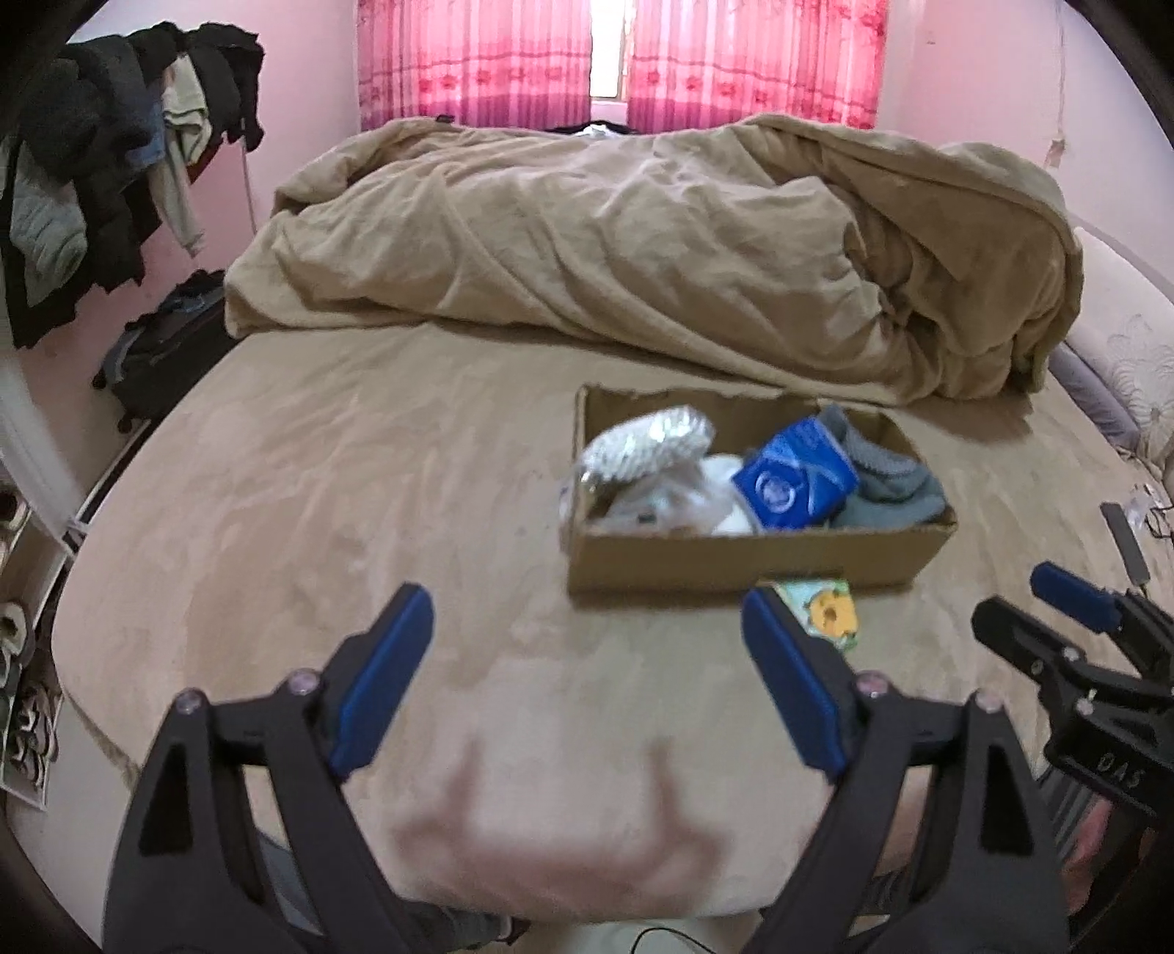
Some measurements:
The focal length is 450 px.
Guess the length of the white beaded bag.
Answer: Approximately 8.0 cm.
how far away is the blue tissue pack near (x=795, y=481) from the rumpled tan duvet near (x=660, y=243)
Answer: Approximately 27.7 cm.
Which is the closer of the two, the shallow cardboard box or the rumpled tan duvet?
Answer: The shallow cardboard box.
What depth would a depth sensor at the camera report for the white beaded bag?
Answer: Approximately 24.6 cm.
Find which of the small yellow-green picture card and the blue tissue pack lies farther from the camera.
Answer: The blue tissue pack.
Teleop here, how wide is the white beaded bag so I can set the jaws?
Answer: Approximately 3.3 cm.
